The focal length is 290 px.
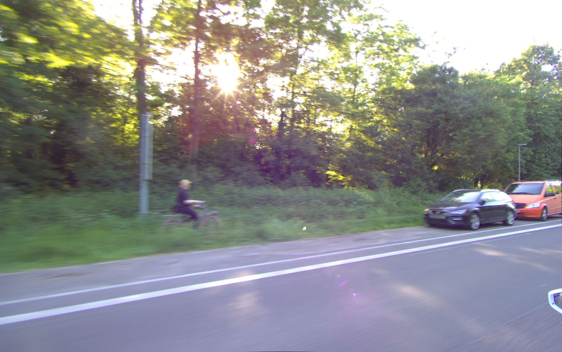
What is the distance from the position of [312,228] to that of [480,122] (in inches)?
633

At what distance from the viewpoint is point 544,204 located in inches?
541

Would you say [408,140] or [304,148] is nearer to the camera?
[304,148]

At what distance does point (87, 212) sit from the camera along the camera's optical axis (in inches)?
403

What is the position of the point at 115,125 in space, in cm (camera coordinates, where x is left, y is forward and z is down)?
(1617, 2779, -482)

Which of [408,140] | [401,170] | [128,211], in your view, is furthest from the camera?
[401,170]

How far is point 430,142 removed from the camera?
68.4 feet

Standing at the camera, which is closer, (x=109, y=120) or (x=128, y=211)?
(x=128, y=211)

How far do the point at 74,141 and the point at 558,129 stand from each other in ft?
142

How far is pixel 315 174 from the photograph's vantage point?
84.3ft

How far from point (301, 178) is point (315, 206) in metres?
3.69

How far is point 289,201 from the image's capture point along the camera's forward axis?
563 inches

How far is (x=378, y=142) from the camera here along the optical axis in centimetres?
2100

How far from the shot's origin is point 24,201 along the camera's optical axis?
10580 millimetres

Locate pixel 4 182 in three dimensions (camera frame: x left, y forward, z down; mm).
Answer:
(12079, 12511, 165)

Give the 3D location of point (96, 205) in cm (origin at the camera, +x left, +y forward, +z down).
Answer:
(692, 1066, 98)

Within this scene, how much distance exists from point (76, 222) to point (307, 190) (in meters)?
9.93

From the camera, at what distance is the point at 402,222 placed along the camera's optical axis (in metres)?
11.6

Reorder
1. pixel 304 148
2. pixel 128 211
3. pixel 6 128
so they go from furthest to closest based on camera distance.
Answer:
pixel 304 148
pixel 6 128
pixel 128 211

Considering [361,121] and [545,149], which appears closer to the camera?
[361,121]

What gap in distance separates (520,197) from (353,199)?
307 inches

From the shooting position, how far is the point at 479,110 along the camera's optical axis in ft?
64.5

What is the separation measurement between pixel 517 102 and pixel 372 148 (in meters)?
17.6
